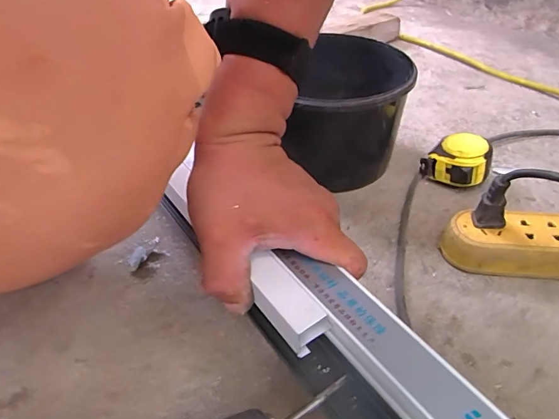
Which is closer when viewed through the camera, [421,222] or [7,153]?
[7,153]

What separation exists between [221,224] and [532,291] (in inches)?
10.43

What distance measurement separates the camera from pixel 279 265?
0.244 m

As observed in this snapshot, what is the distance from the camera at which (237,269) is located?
22.9 centimetres

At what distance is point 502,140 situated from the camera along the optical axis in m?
0.497

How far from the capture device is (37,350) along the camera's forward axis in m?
0.332

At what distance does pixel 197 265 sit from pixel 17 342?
145 mm

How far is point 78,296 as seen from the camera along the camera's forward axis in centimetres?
36.7

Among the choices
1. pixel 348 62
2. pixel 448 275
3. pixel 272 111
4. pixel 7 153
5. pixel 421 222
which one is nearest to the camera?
pixel 7 153

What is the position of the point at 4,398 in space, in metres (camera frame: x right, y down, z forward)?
(-0.190, 0.131, 0.304)

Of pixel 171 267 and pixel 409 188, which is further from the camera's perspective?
pixel 409 188

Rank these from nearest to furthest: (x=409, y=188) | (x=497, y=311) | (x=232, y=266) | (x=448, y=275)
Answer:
(x=232, y=266) → (x=497, y=311) → (x=448, y=275) → (x=409, y=188)

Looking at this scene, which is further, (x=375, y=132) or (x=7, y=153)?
(x=375, y=132)

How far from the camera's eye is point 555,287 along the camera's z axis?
326mm

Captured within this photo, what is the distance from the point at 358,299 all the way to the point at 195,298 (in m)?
0.179

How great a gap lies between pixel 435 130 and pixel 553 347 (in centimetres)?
32.3

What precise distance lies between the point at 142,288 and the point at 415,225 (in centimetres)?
25.8

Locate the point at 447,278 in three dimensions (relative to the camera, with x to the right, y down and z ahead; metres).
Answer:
(0.144, 0.059, 0.345)

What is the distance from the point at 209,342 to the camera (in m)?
0.324

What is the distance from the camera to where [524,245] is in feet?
1.066

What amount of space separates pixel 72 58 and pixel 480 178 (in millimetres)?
403

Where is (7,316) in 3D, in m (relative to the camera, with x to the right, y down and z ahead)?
(-0.219, 0.086, 0.354)

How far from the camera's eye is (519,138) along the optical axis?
497 millimetres
